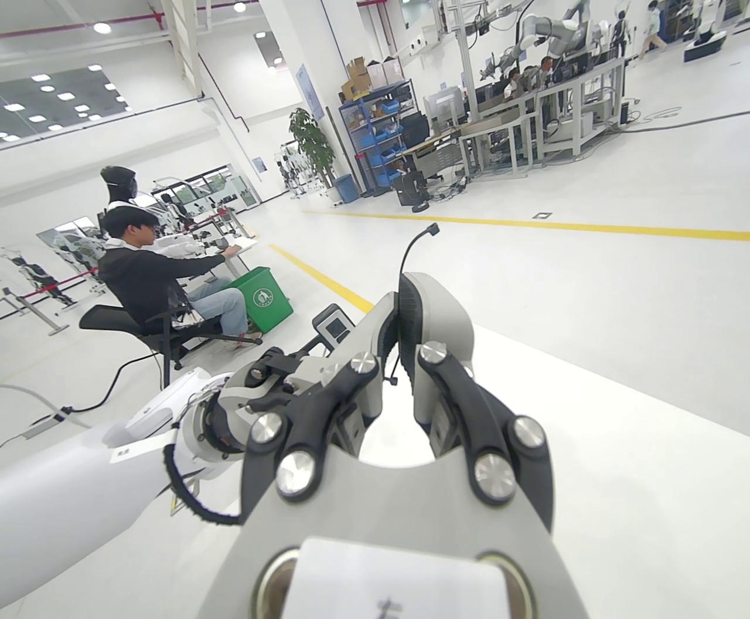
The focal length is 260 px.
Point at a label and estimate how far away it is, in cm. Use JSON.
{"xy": [340, 579], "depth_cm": 4.4}
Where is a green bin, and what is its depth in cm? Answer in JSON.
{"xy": [266, 303], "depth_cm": 218.8}
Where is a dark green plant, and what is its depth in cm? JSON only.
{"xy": [311, 140], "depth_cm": 496.1}
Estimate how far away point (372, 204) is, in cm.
468.5
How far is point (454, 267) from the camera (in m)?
2.091
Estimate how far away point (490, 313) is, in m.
1.543
